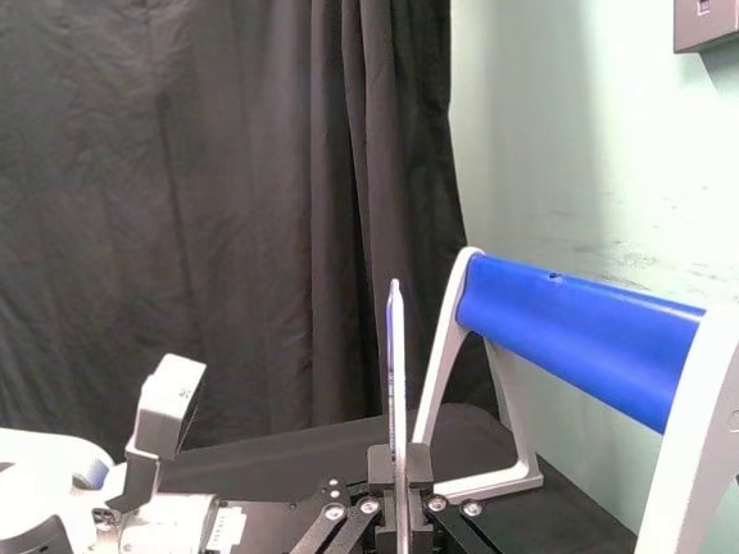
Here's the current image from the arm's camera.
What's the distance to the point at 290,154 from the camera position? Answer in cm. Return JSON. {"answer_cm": 110.4}
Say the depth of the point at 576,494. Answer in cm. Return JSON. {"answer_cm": 53.8}
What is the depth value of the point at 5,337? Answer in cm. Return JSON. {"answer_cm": 127.1}
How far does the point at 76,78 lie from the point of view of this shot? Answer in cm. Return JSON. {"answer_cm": 115.4}
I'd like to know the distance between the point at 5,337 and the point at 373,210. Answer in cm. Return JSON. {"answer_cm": 105.1}
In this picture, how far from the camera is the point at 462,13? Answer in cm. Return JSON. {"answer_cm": 121.0}
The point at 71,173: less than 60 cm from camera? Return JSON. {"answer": false}
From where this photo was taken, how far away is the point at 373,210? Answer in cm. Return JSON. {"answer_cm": 86.6}
